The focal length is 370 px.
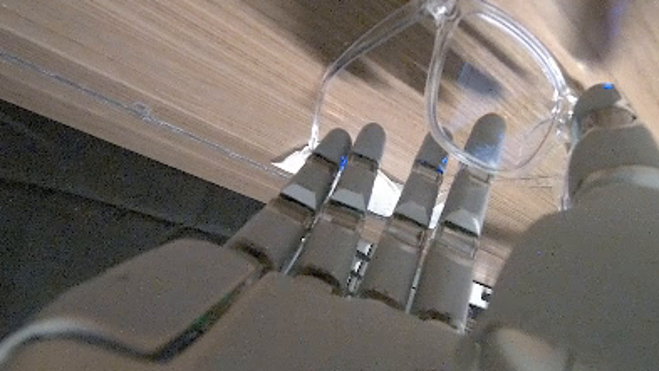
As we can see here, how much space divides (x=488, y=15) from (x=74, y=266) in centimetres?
67.2

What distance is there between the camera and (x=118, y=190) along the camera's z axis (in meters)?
0.65

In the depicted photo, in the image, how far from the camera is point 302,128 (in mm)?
295

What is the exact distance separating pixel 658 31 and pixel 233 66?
0.686ft

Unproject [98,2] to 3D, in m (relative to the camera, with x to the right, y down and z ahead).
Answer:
(-0.117, -0.087, 0.233)

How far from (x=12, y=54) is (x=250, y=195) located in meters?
0.35

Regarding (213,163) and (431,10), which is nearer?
(431,10)

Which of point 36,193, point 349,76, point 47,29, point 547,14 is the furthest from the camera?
point 36,193

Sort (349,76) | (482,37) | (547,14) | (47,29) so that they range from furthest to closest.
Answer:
(47,29) → (349,76) → (482,37) → (547,14)

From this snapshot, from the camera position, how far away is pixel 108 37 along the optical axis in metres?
0.27

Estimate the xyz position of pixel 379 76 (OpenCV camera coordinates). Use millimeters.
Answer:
(26, -50, 188)

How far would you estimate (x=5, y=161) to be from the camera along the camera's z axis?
61.6cm

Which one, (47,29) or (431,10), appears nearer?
(431,10)

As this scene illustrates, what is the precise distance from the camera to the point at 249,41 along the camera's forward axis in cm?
20.8

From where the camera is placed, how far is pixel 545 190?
0.24 metres

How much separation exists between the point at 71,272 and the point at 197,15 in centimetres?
55.1

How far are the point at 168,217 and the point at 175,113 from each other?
33.0cm

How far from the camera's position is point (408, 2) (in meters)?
0.14

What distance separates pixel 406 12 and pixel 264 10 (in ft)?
0.22

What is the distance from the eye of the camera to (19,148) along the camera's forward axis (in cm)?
62.2

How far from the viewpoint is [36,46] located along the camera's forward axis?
340 mm

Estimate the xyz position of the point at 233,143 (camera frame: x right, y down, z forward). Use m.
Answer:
(-0.090, -0.037, 0.403)

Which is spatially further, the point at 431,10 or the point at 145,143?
the point at 145,143
